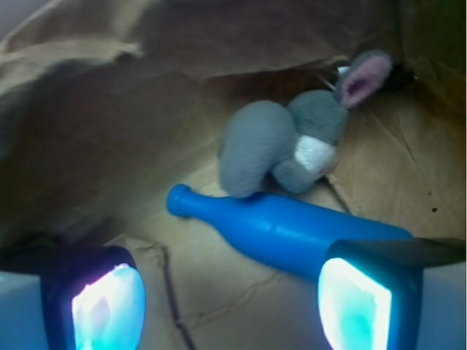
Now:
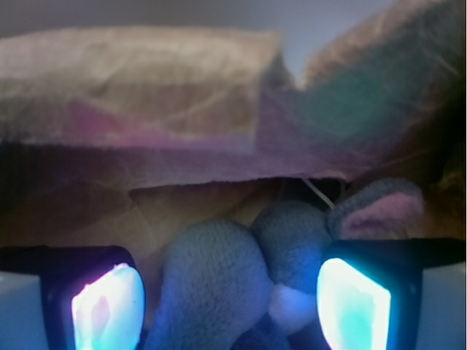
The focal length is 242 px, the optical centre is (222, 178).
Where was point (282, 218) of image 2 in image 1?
[303, 95]
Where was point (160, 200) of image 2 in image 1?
[218, 102]
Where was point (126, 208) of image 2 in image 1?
[195, 106]
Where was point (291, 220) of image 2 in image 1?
[309, 95]
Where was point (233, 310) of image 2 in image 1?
[271, 137]
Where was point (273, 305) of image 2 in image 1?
[296, 147]
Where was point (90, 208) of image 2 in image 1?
[174, 100]
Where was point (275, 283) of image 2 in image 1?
[298, 133]
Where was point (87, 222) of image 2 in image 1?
[171, 112]
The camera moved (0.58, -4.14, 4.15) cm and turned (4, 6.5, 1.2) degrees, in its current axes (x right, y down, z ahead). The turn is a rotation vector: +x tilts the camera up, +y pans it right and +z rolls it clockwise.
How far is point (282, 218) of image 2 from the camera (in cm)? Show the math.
Match in image 1: (303, 95)
Lens distortion: small
Corrected for the turn = (303, 95) rotated by (-4, -6.5, -1.2) degrees = (271, 114)
Shift in y = 114 - 218 = -104 px
Pixels from centre = 114 - 178 = -64 px
Depth = (focal length * move down - pixels from centre * move ahead) / shift = (242 * (-4.14) - (-64) * 4.15) / (-104) = (-1001.88 - (-265.6)) / (-104) = -736.28 / (-104) = 7.1 cm
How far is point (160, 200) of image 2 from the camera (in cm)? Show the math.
Match in image 1: (218, 102)
Lens distortion: small
Corrected for the turn = (218, 102) rotated by (-4, -6.5, -1.2) degrees = (189, 120)
Shift in y = 120 - 200 = -80 px
Pixels from centre = 120 - 178 = -58 px
Depth = (focal length * move down - pixels from centre * move ahead) / shift = (242 * (-4.14) - (-58) * 4.15) / (-80) = (-1001.88 - (-240.7)) / (-80) = -761.18 / (-80) = 9.5 cm
